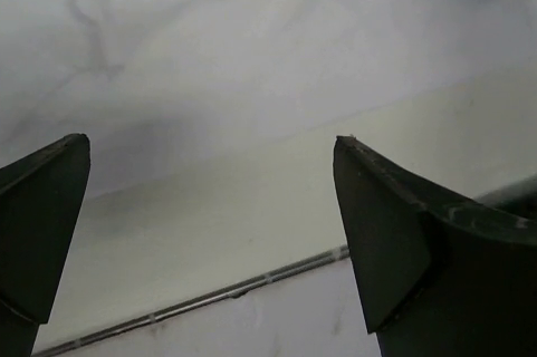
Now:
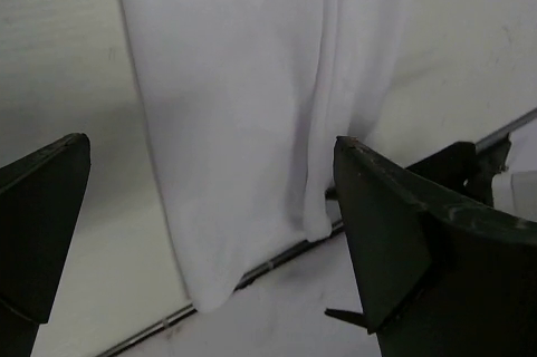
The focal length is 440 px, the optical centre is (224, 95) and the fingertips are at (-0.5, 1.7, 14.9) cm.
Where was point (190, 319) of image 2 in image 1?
[177, 318]
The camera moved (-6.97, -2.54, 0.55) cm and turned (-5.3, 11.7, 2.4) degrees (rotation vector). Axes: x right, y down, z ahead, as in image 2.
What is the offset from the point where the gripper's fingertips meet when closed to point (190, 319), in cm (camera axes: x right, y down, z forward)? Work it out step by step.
Match in image 1: (177, 318)
Lens distortion: small
Without the rotation = (177, 318) rotated by (5.3, -11.7, -2.4) degrees = (96, 280)
Shift in x = 96 - 190 = -94 px
Pixels from centre = 96 - 224 = -128 px
Depth = (focal length · move right - pixels from centre · move ahead) / shift = (440 · (-6.97) - (-128) · 0.55) / (-94) = (-3066.8 - (-70.4)) / (-94) = -2996.4 / (-94) = 31.9 cm
Right of the camera ≈ -2.5 cm
Down from the camera ≈ 16.4 cm
Offset = (right, down, depth) - fingertips = (-2.5, 16.4, 31.9) - (-0.5, 1.7, 14.9) = (-2.0, 14.7, 17.0) cm
Between the fingers? no
